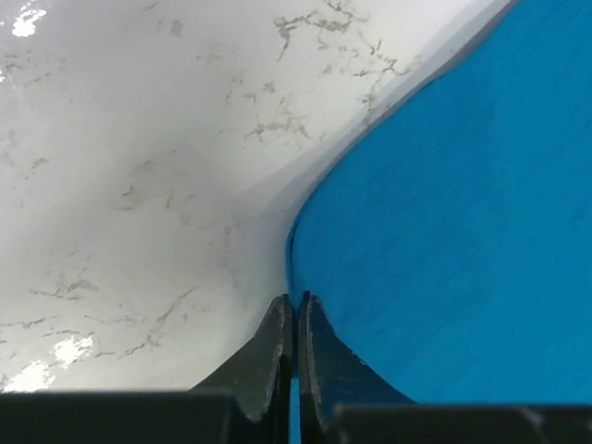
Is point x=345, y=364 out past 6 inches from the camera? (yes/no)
no
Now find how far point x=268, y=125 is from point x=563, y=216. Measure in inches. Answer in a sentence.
As the crow flies, point x=563, y=216 to point x=268, y=125 is 5.5 inches.
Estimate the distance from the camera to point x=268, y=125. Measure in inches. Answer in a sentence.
The depth at point x=268, y=125 is 5.8 inches.
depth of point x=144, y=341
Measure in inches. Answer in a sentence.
From the lens, point x=144, y=341 is about 5.8 inches away.
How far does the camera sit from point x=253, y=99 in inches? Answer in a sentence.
Point x=253, y=99 is at a depth of 5.6 inches.
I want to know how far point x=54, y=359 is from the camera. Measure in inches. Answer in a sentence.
The photo places point x=54, y=359 at a depth of 5.5 inches.
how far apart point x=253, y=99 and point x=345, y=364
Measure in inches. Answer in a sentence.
In the real scene, point x=253, y=99 and point x=345, y=364 are separated by 3.3 inches, point to point.
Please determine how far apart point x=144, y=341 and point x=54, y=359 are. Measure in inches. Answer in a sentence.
Point x=144, y=341 and point x=54, y=359 sit about 1.0 inches from each other.
